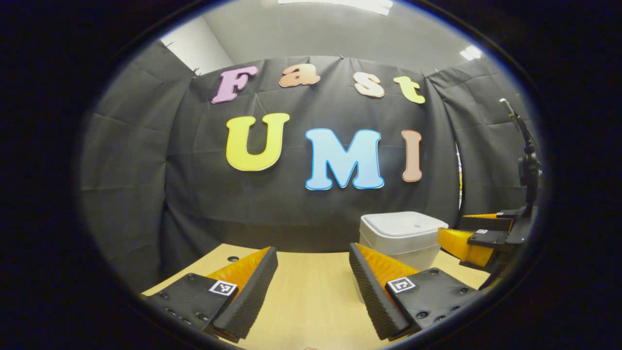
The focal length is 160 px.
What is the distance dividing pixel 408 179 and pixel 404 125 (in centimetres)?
41.3

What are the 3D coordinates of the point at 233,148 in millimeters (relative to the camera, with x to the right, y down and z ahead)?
(-410, -193, 749)

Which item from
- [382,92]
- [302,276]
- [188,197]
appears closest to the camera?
[302,276]

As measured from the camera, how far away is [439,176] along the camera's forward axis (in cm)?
84.4

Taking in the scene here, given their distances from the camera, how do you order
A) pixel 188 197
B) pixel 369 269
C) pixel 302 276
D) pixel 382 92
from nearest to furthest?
pixel 369 269
pixel 302 276
pixel 188 197
pixel 382 92

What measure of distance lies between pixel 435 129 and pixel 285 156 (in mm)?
1145

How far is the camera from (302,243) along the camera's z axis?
30.23 inches

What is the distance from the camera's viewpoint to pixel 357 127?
809 mm

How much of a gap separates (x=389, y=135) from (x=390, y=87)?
491 mm

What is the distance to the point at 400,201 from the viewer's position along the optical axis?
80.7 cm

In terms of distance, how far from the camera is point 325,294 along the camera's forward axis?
0.403 metres

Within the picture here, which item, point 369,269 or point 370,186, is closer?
point 369,269

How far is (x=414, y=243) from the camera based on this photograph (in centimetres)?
26.5

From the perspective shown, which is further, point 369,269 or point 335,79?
point 335,79

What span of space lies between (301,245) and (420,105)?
1.425 meters

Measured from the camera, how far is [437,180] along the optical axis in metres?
0.841

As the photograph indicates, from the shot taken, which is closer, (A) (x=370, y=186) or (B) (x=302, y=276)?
(B) (x=302, y=276)

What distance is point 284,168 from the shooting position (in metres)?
0.771

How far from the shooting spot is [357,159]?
0.779m

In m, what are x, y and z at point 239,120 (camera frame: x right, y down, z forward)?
(-0.398, -0.381, 0.756)

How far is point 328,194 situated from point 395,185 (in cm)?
40.6

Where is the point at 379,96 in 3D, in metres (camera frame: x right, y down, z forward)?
(0.470, -0.638, 0.833)

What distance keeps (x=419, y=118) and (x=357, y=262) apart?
122.5cm
